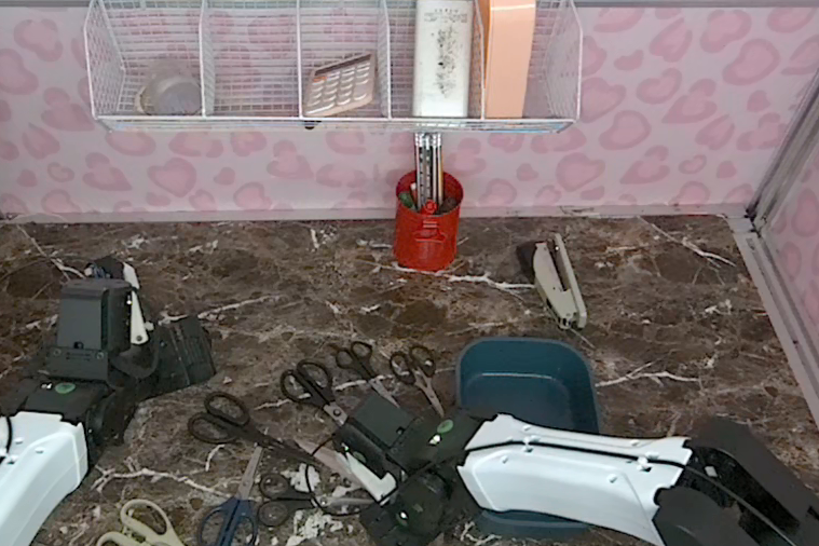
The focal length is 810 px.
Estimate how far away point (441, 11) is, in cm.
93.8
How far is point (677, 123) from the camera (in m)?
1.151
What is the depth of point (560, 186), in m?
1.240
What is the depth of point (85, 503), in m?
0.941
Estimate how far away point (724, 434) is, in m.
0.522
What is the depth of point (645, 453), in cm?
54.3
